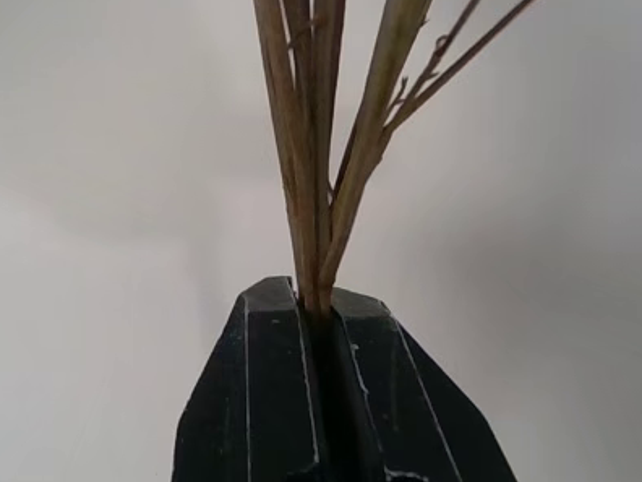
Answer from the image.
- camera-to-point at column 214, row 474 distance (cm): 6.0
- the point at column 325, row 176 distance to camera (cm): 8.7
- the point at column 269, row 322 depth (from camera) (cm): 8.1
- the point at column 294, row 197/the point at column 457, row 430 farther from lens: point at column 294, row 197
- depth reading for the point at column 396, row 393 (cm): 7.1
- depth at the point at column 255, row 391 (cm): 6.9
